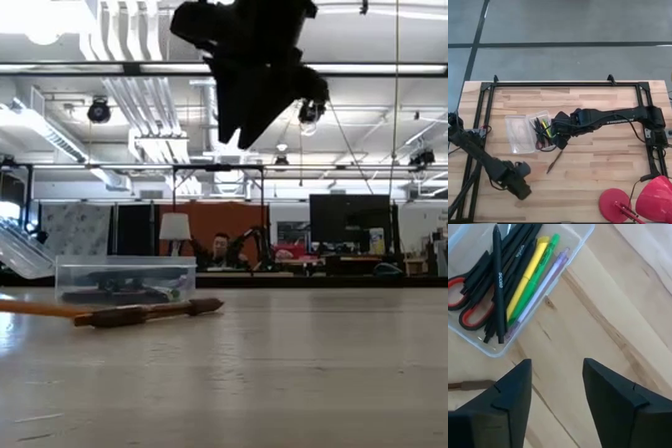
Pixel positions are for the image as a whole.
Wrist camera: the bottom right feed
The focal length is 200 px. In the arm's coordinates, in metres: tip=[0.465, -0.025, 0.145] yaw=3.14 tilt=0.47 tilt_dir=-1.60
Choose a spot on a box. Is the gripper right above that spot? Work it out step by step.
Box: pixel (489, 346)
Spot straight below the gripper: (549, 364)
Gap right in the picture ≈ -0.076 m
Gap up in the picture ≈ 0.023 m
Picture right, in the arm's axes = (cos(yaw), sin(yaw)) = (cos(3.14), sin(3.14)) = (-1.000, 0.002)
Picture up, in the arm's axes = (-sin(yaw), cos(yaw)) = (-0.002, -1.000)
Move = gap right × picture right + gap up × picture up = -0.076 × (-1.000, 0.002) + 0.023 × (-0.002, -1.000) = (0.076, -0.023) m
New position = tip + move = (0.465, -0.025) + (0.076, -0.023) = (0.541, -0.048) m
Length of the move = √(0.076² + (-0.023)²) = 0.079 m
Lined up (within 0.02 m)? 0.079 ≥ 0.02, so no
